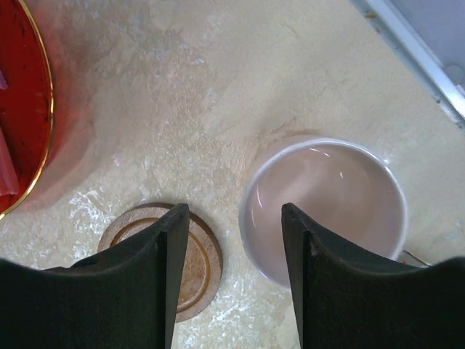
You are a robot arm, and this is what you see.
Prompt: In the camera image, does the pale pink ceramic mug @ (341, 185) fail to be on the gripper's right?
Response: No

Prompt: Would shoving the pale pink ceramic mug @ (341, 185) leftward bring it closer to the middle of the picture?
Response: Yes

